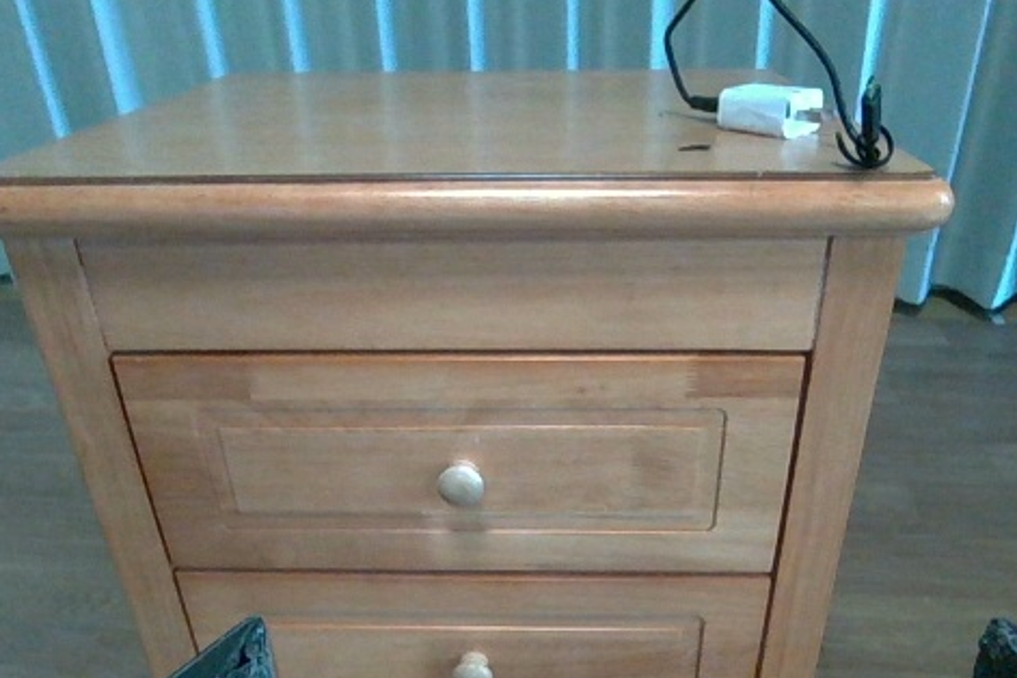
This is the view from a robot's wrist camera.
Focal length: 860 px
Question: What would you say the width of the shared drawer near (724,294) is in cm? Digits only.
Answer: 5.6

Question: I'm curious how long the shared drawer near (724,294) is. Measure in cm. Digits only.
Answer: 37.2

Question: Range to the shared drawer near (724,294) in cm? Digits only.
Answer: 43.4

